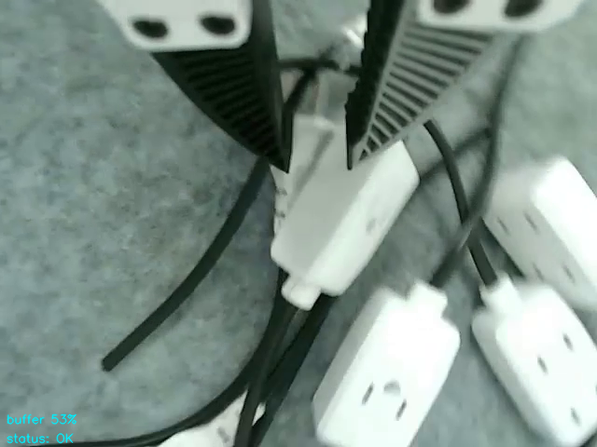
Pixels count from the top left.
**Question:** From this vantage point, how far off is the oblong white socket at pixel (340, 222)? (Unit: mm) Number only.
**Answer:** 122

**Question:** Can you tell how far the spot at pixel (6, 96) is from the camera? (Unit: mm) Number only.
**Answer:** 134

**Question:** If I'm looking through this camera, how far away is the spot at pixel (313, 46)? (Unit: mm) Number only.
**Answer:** 149

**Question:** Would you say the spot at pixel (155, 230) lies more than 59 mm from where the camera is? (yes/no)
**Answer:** yes

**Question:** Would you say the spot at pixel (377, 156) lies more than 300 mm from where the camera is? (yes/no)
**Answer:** no

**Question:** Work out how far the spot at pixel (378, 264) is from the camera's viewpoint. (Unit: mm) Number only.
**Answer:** 154

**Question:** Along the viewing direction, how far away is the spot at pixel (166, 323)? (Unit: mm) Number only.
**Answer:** 142

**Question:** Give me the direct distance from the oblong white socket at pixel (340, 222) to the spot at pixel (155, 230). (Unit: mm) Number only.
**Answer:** 63

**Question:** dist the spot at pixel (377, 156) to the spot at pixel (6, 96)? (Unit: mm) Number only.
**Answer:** 119

